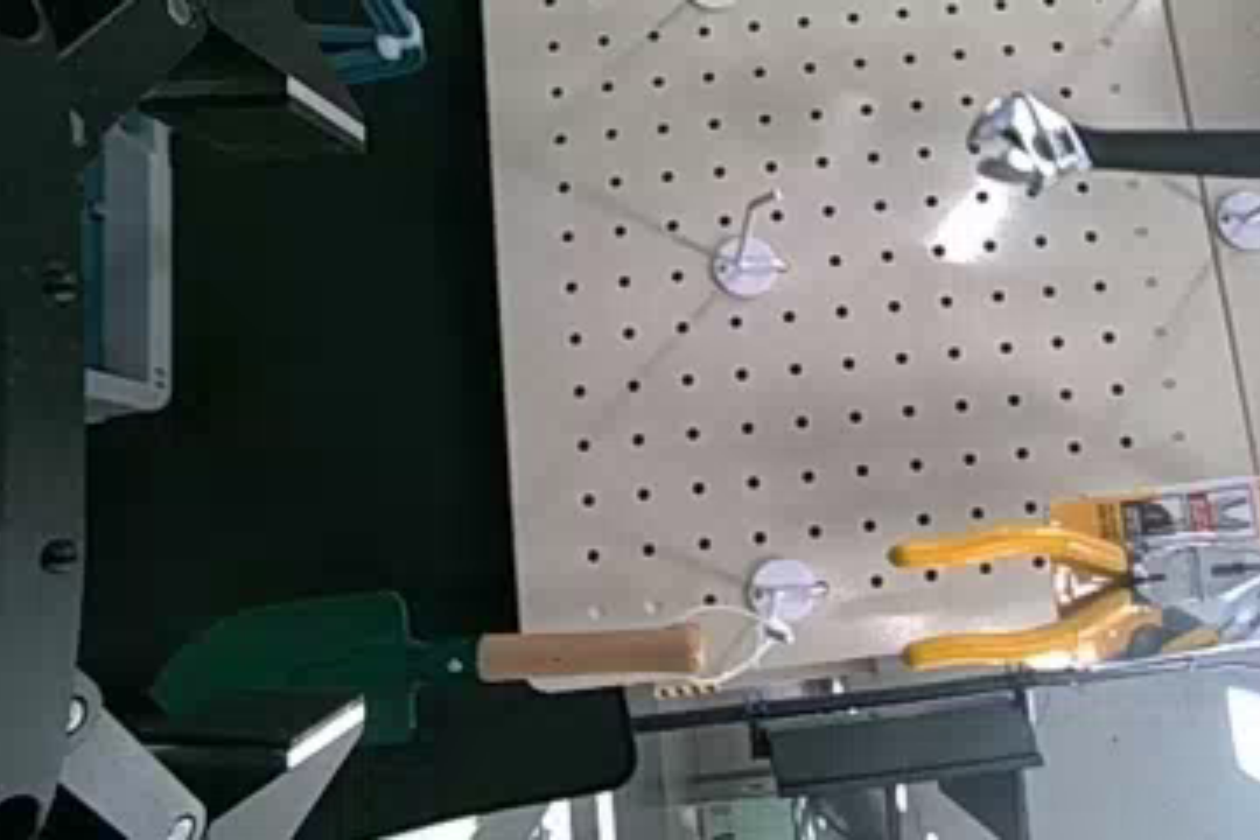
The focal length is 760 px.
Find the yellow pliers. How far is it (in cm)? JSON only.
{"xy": [1097, 624], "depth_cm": 30.8}
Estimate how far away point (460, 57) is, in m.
0.445
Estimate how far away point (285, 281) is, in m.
0.424
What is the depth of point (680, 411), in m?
0.404
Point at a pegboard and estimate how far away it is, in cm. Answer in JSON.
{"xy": [971, 369], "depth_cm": 40.9}
